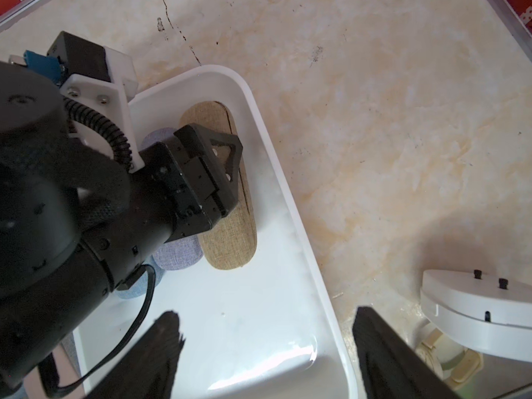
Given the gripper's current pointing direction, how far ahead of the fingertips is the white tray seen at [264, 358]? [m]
About 0.114 meters.
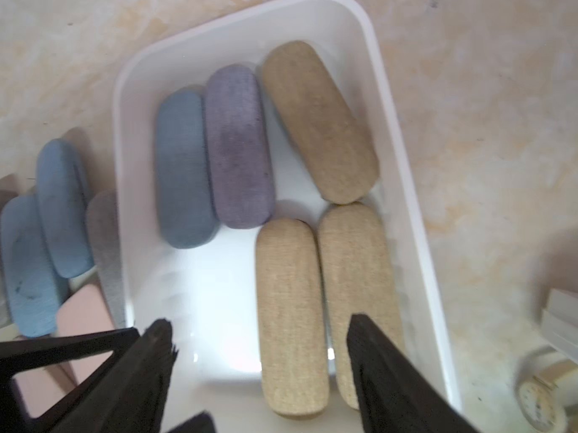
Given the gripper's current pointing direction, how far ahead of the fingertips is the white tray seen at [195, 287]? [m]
About 0.169 meters.
